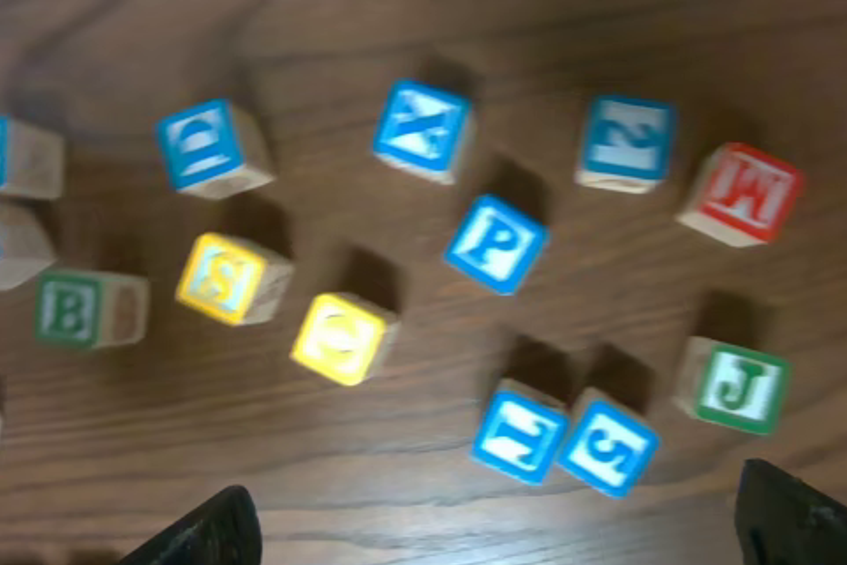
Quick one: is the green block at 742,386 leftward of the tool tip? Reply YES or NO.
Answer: NO
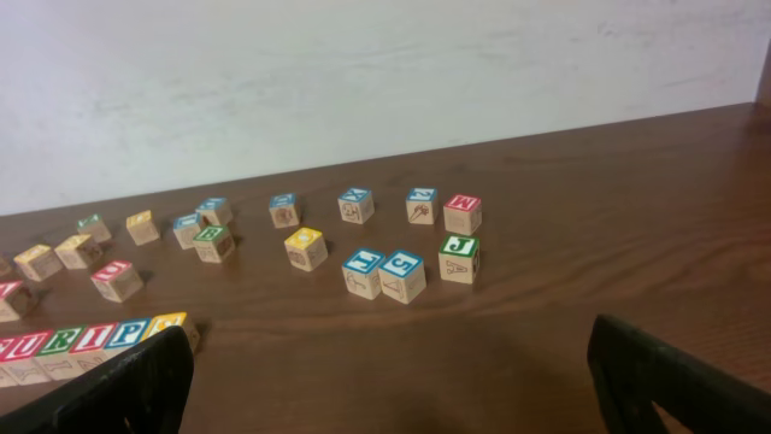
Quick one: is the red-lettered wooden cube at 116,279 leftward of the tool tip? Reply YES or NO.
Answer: YES
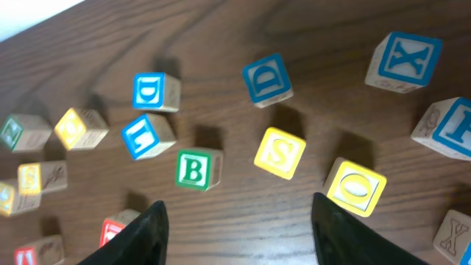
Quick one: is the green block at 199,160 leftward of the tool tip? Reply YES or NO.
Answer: YES
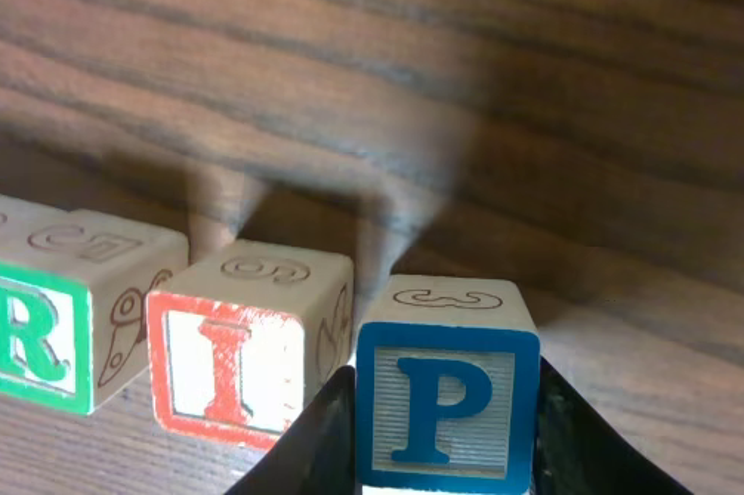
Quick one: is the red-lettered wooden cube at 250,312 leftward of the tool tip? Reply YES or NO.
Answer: YES
